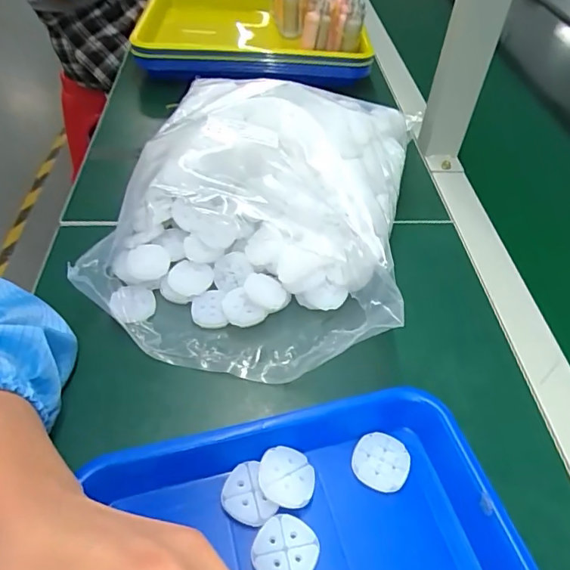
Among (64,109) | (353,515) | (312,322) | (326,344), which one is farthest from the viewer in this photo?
(64,109)

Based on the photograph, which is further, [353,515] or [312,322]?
[312,322]

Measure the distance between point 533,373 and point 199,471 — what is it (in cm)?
26.1

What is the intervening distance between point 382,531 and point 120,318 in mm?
245

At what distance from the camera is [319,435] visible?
312mm

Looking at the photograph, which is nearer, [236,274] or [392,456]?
[392,456]

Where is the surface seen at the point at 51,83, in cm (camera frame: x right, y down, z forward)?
(-61.7, -53.1, 125.8)

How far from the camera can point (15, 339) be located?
0.302 meters

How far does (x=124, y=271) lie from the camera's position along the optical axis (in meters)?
0.409

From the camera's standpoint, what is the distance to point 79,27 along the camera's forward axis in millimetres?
1147

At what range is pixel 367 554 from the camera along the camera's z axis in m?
0.280

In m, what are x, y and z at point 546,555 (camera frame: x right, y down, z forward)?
(0.156, 0.162, 0.286)

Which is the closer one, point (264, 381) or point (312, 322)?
point (264, 381)

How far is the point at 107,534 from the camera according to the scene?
0.183 metres

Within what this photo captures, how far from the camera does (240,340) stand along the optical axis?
0.385m

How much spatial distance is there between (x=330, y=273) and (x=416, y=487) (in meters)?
0.173

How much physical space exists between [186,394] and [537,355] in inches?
10.84

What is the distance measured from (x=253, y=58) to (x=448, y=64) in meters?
0.292

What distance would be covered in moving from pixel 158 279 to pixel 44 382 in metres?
0.132

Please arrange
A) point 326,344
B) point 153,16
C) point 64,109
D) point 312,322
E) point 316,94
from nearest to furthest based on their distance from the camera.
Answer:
point 326,344, point 312,322, point 316,94, point 153,16, point 64,109

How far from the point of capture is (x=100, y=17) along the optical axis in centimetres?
119.8

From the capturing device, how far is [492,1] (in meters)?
0.434

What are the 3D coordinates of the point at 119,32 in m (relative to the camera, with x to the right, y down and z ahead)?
(-0.423, -0.645, 1.217)
